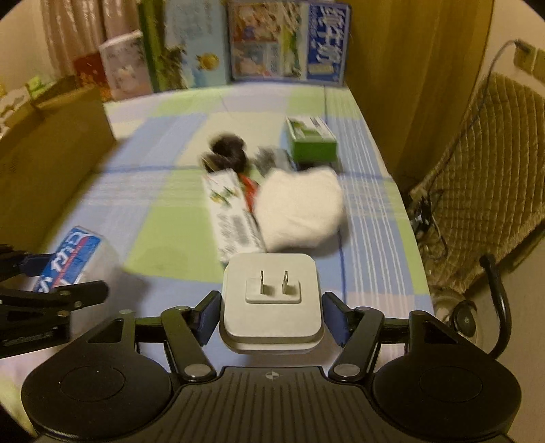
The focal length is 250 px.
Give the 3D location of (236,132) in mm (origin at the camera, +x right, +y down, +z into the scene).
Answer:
(-60, -171, 398)

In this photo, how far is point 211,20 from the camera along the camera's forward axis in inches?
15.81

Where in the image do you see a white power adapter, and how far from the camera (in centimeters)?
[273, 300], 12.1 centimeters

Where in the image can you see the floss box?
(70, 264)

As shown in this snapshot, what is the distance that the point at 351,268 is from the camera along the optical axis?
0.786 feet

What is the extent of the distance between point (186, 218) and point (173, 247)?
0.042 meters

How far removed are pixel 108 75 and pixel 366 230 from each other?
28.49 inches

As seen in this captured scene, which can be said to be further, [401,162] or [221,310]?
[401,162]

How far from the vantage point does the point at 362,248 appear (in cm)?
25.5

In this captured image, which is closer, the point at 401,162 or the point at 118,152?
the point at 118,152

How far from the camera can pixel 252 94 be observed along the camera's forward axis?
50.4 cm

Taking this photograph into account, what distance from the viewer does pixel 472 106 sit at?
19.59 inches

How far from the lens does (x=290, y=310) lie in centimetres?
12.0

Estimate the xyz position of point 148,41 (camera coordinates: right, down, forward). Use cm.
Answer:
(-30.0, -46.7, 42.1)

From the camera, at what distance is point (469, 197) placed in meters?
0.562

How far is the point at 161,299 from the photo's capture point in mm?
218

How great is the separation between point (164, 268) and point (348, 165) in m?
0.275

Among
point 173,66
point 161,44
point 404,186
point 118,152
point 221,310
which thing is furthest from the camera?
point 404,186

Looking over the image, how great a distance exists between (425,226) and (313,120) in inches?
16.90
